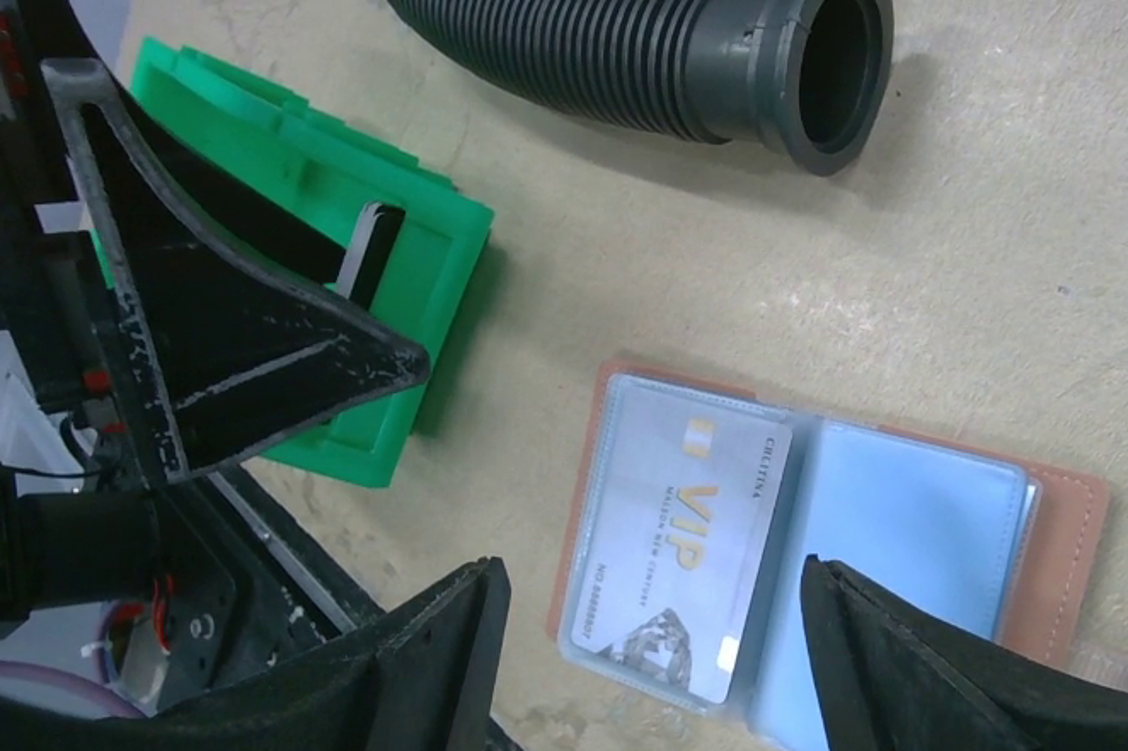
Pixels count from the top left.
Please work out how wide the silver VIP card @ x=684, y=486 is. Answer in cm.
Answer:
About 5.8 centimeters.
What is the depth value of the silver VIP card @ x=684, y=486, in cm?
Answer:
About 22.5 centimeters.
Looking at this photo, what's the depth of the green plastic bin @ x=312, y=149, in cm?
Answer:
About 24.9 centimeters.
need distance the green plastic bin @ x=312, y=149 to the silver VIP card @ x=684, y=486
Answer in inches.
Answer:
About 6.7 inches.
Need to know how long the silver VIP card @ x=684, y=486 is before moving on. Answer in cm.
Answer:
About 9.0 centimeters.
